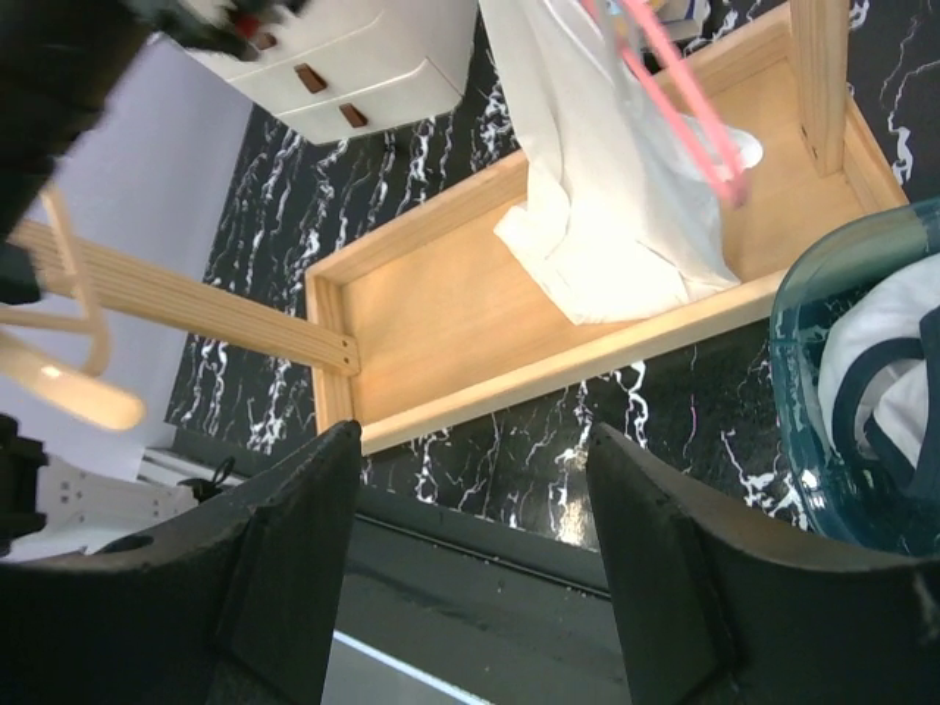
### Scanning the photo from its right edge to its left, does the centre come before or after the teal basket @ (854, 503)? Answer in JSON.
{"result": "after"}

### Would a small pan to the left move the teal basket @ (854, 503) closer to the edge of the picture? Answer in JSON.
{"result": "yes"}

